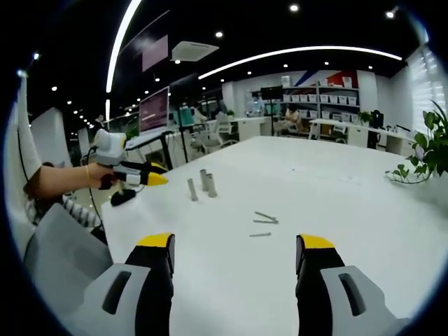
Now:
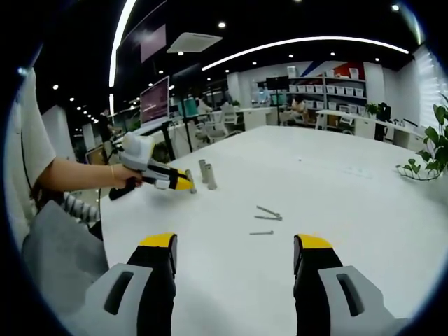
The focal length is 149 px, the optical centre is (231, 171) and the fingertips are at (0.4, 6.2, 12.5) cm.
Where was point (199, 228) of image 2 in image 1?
[201, 232]
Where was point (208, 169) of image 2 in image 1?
[209, 178]
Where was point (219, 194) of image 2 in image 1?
[219, 201]
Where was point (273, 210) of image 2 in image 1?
[269, 215]
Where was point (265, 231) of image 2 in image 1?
[263, 232]
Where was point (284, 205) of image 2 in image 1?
[279, 210]
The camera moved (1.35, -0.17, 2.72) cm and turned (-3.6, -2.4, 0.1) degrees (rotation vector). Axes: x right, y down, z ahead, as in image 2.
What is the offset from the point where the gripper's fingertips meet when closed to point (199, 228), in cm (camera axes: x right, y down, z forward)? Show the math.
In image 1: (201, 232)
Lens distortion: small
With the camera's turn undone = (201, 232) rotated by (3.6, 2.4, -0.1) degrees = (208, 221)
Parallax in x = 208 - 199 = 9 px, too small to triangulate
Depth ≈ 26.1 cm
Right of the camera ≈ -5.9 cm
Down from the camera ≈ 10.8 cm
From the fingertips = (right, down, depth) - fingertips = (-5.9, 10.8, 26.1) - (0.4, 6.2, 12.5) = (-6.3, 4.6, 13.6) cm
Would closing now pinch that exact spot? no
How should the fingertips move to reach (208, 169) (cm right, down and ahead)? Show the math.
In image 1: (209, 178)
Lens distortion: small
With the camera's turn undone = (209, 178) rotated by (3.6, 2.4, -0.1) degrees = (215, 169)
Parallax in x = 215 - 208 = 7 px, too small to triangulate
Depth ≈ 36.2 cm
Right of the camera = (x - centre x) × depth / focal length = (208 - 231) × 36.2 / 149 = -5.6 cm
Down from the camera = (y - centre y) × depth / focal length = (169 - 171) × 36.2 / 149 = -0.5 cm
From the fingertips = (right, down, depth) - fingertips = (-5.6, -0.5, 36.2) - (0.4, 6.2, 12.5) = (-6.0, -6.7, 23.7) cm
Would closing now pinch that exact spot? no
